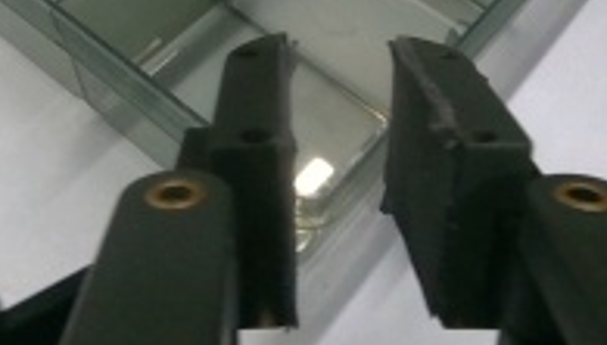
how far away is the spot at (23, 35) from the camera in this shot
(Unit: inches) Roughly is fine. Looks like 6 inches.
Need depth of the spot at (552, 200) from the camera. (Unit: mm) I'd estimate 73 millimetres.
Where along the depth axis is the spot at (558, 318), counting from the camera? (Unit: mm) Close to 64 millimetres.
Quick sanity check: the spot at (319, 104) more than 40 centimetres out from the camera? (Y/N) N
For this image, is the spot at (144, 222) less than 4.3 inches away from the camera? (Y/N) Y
